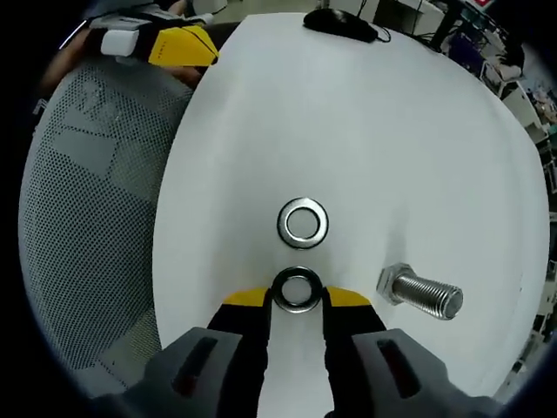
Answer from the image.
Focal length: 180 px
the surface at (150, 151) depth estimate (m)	0.144
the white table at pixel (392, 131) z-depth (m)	0.144
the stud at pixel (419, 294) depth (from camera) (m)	0.080
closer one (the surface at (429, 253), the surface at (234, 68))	surface at (429, 253)
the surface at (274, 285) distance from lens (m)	0.123
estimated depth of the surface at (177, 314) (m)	0.121
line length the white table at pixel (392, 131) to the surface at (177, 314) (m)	0.260
